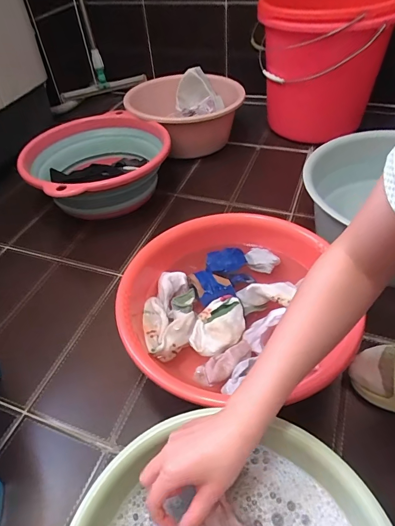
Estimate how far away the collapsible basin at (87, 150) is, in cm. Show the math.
Edges: (19, 174), (170, 138)
True size ~ 39.2 cm
Size in pixels = sqrt((170 - 19)**2 + (174 - 138)**2) = 155 px
Focal length ~ 360 px
Depth = focal length * true size / size in pixels = 360 * 39.2 / 155 = 91.0 cm
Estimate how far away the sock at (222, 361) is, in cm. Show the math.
Edges: (196, 381), (251, 349)
True size ~ 9.1 cm
Size in pixels = sqrt((251 - 196)**2 + (381 - 349)**2) = 64 px
Depth = focal length * true size / size in pixels = 360 * 9.1 / 64 = 51.2 cm
